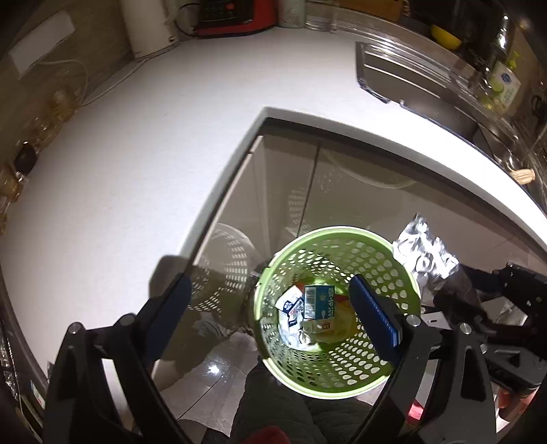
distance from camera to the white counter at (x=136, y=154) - 0.20 m
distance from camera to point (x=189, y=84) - 0.26 m
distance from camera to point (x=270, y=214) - 0.48 m
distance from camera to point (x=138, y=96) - 0.27 m
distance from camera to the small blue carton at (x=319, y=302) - 0.48 m
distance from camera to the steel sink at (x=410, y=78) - 0.42 m
